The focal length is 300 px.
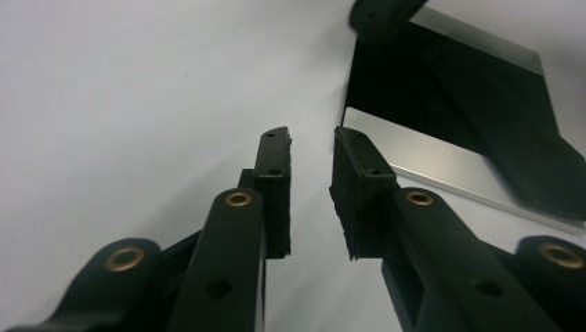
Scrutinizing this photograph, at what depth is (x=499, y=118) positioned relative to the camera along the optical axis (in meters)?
0.204

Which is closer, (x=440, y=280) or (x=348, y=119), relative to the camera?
(x=440, y=280)

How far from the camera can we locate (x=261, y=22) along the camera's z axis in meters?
0.195

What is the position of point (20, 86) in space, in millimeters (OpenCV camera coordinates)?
(-123, -36, 135)

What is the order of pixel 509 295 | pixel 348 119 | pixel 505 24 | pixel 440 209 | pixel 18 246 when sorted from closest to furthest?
pixel 509 295 < pixel 440 209 < pixel 18 246 < pixel 348 119 < pixel 505 24

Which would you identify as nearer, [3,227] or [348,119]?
[3,227]

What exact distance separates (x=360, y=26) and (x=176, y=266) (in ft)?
0.484

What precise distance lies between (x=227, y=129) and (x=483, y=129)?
16.4 centimetres

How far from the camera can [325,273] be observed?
13.3 centimetres

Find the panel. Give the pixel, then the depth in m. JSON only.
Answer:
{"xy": [442, 90], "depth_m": 0.208}

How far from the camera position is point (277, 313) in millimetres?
120

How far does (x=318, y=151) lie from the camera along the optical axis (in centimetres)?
16.1

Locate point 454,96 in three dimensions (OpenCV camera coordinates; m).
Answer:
(0.110, -0.048, 0.205)

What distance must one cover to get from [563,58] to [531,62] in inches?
2.18

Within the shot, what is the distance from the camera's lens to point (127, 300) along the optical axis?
0.165ft

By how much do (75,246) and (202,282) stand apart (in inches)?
3.52

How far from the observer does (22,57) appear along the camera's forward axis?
0.141 metres

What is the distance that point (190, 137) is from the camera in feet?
0.477
